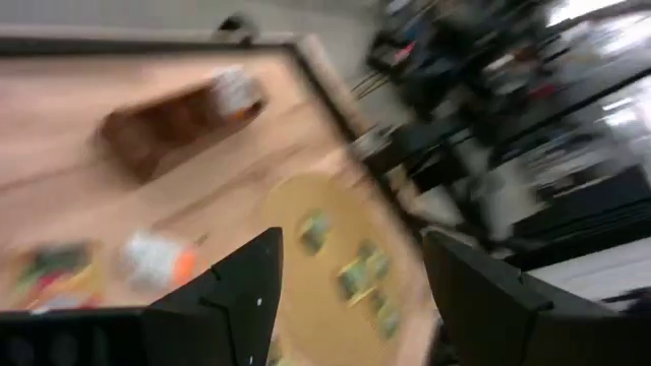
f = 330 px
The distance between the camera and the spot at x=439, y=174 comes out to 107.8cm.
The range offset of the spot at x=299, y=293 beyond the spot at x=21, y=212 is 18.0cm.
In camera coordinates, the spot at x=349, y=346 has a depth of 53.9cm.
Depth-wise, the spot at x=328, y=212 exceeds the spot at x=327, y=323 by 12.1cm.
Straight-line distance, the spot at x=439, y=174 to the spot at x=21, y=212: 100.9cm.
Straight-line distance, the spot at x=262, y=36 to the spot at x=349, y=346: 68.3cm.
